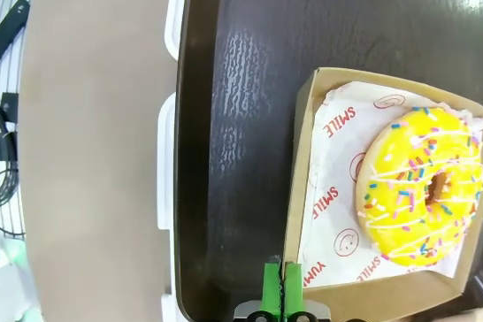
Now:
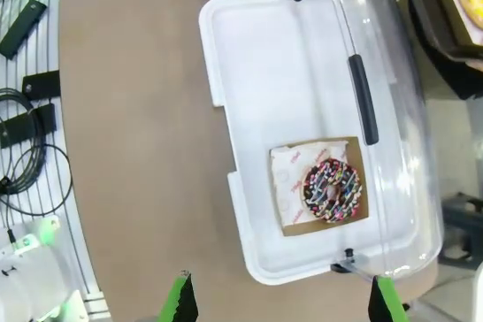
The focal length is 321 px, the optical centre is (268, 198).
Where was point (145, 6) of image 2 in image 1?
[108, 72]
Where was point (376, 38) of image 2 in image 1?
hidden
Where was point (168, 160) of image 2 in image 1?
[111, 258]
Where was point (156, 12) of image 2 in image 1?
[118, 84]
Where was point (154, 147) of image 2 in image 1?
[99, 242]
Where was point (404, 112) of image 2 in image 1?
hidden
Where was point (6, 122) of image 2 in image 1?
out of view
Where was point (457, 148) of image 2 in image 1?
hidden
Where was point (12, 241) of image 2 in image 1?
out of view
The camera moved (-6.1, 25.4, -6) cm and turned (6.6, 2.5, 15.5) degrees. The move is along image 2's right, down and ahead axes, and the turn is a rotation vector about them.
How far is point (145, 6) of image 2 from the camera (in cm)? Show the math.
Match in image 1: (108, 72)
Lens distortion: too large to triangulate
Depth: about 43.4 cm
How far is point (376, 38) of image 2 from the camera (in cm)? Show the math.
Match in image 1: hidden, so can't triangulate
Depth: about 49.3 cm
